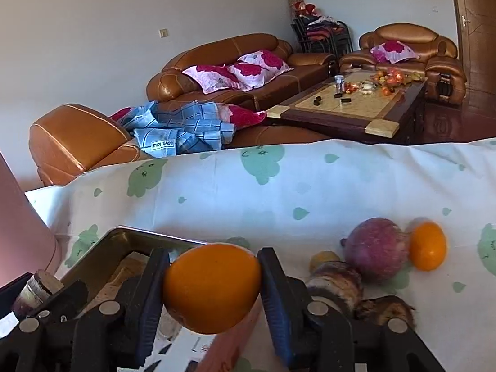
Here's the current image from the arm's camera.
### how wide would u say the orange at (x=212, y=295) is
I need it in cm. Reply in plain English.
From the image, the width of the orange at (x=212, y=295) is estimated at 3.7 centimetres.

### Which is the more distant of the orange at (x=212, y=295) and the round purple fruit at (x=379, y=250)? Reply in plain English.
Of the orange at (x=212, y=295) and the round purple fruit at (x=379, y=250), the camera is farther from the round purple fruit.

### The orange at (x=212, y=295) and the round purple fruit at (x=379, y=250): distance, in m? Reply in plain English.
The 3D distance between the orange at (x=212, y=295) and the round purple fruit at (x=379, y=250) comes to 0.132 metres.

